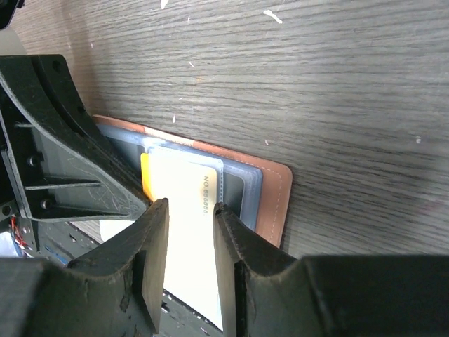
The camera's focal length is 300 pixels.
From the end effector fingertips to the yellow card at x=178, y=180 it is 2 cm.
